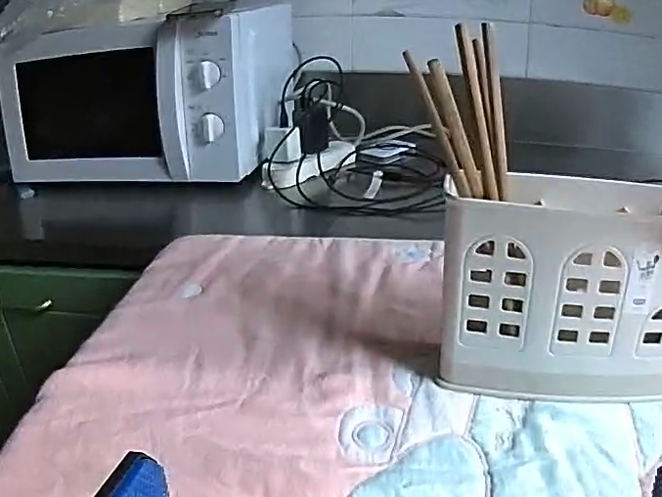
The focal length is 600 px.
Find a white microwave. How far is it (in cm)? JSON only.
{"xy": [179, 98], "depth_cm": 75.7}
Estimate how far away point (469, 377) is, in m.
0.423
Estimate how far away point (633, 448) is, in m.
0.372
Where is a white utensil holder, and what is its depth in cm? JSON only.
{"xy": [570, 296], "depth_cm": 38.1}
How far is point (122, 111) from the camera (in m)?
0.786
